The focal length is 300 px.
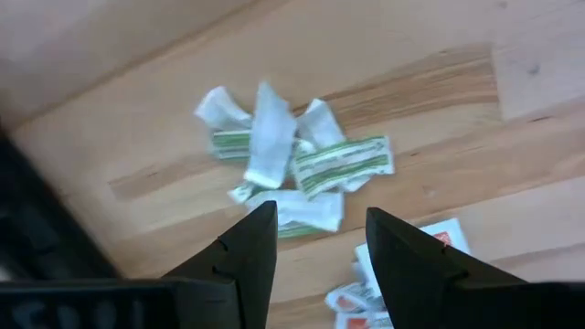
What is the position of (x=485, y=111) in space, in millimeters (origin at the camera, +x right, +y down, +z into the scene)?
(94, -27, 145)

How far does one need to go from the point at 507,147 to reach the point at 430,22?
2.97 inches

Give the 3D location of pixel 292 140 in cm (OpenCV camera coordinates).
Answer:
(-0.1, -1.5, 16.3)

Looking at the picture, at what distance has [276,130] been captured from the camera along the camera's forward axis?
0.161 m

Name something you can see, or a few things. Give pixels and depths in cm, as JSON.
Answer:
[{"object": "red-printed packets", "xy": [351, 300], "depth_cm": 19.8}]

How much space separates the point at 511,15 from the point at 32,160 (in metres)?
0.290

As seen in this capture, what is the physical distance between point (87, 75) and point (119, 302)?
0.586ft

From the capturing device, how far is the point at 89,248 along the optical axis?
22.1 cm

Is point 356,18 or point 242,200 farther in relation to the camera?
point 242,200

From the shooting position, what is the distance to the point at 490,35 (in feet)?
0.431

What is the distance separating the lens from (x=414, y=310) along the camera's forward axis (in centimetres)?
7.3

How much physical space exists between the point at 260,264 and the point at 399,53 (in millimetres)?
116

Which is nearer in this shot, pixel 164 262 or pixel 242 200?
pixel 242 200

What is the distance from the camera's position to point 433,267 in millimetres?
65

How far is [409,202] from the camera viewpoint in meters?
0.172

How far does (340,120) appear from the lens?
158 millimetres

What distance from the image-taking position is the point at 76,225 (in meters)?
0.214

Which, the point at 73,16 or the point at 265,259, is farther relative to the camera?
the point at 73,16
